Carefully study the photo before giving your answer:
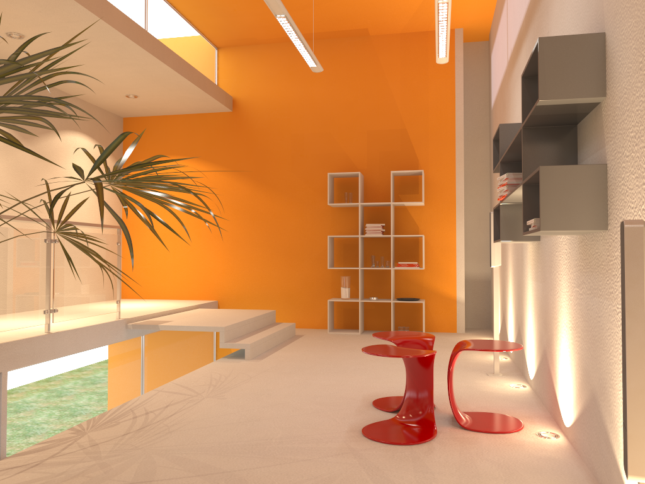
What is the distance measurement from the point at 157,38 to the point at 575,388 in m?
5.43

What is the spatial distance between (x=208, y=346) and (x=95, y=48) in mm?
3917

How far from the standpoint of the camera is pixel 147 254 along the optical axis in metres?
7.90

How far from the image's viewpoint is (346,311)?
7293 mm

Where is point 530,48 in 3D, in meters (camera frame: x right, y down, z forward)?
(1.51, -1.41, 4.05)

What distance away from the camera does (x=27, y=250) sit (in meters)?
4.17

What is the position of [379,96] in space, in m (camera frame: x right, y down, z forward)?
(0.74, -1.89, 7.28)

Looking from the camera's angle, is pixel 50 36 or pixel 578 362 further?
pixel 50 36

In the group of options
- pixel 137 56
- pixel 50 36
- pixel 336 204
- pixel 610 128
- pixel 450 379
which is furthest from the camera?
pixel 336 204

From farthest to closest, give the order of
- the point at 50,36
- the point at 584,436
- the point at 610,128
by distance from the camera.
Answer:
the point at 50,36
the point at 584,436
the point at 610,128

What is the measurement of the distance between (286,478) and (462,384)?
2130 mm

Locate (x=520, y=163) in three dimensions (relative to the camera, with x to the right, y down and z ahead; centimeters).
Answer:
(132, -52, 372)

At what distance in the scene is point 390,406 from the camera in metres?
3.52

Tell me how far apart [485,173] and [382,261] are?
1.92m

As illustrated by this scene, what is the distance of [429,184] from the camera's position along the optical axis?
712 cm

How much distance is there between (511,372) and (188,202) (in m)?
3.00

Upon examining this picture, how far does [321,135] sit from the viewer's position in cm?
743

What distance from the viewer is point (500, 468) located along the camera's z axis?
8.25 feet

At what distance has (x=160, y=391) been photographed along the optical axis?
3.94 m

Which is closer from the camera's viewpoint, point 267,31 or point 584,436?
point 584,436

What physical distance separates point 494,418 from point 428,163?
439 cm

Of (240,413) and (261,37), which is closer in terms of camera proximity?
(240,413)

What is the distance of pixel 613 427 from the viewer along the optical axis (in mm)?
2149
